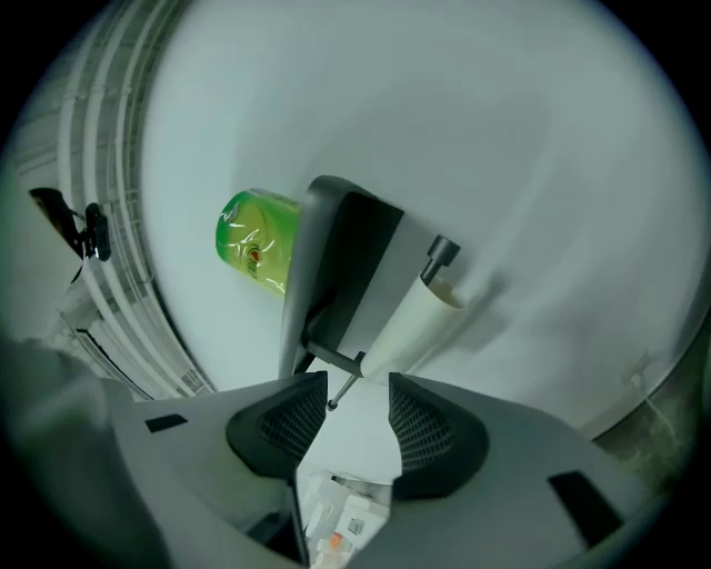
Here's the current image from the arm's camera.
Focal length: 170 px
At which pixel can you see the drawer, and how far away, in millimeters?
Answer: not visible
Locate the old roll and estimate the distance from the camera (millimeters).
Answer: (408, 323), 106 mm
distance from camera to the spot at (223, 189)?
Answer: about 213 mm
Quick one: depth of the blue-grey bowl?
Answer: not in the image
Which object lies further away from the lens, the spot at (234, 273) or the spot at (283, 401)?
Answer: the spot at (234, 273)
